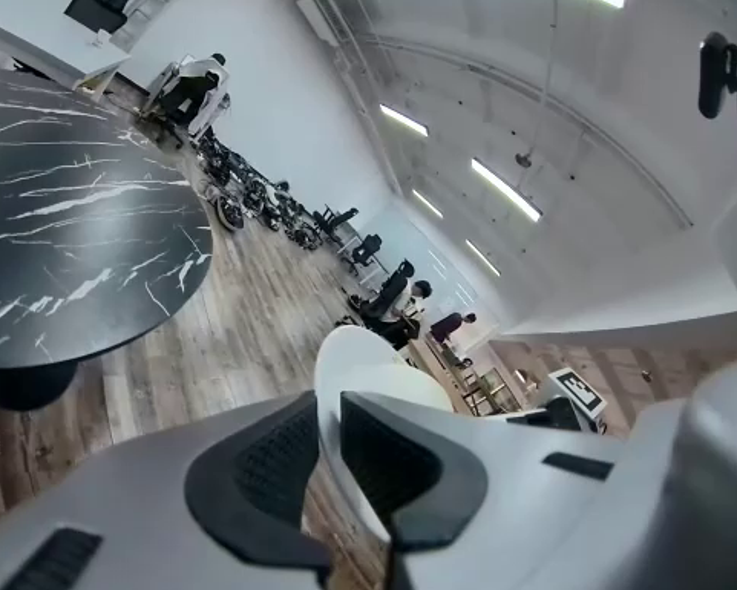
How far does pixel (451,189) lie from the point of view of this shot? Depth: 583 centimeters.
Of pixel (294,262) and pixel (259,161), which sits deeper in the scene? Farther: pixel (259,161)
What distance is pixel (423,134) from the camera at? Close to 333 centimeters.
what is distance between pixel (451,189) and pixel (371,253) About 280 centimeters apart.
